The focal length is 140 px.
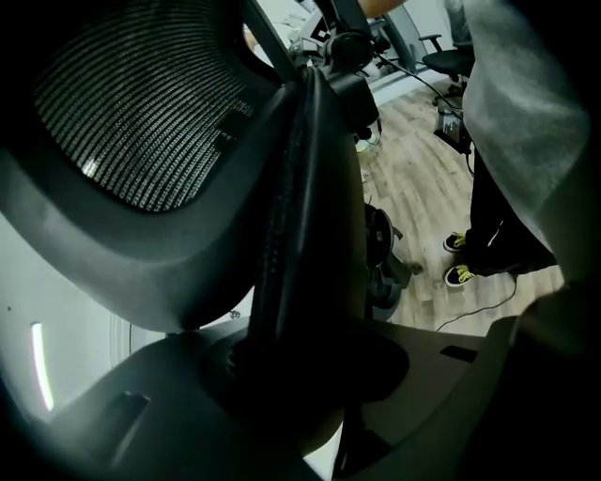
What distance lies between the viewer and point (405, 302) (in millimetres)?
724

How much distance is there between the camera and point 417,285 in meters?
0.70

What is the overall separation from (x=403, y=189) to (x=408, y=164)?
25.0cm

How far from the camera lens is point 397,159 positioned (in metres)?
0.99

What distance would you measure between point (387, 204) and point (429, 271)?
57.3 cm

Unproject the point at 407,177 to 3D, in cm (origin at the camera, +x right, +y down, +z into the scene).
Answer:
(85.2, -51.5, 91.1)

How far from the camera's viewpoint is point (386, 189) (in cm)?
101.6

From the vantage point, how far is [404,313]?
2.309ft

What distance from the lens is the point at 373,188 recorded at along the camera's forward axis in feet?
3.62

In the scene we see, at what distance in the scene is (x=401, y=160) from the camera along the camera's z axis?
0.97 meters

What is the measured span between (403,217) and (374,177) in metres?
0.48

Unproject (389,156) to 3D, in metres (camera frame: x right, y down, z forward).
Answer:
(0.818, -0.782, 1.054)

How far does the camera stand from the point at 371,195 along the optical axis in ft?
3.61

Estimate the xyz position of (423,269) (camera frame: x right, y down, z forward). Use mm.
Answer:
(765, 168, 702)

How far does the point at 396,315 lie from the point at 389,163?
3.963 ft

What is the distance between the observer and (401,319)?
702 millimetres

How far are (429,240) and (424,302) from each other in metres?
0.38
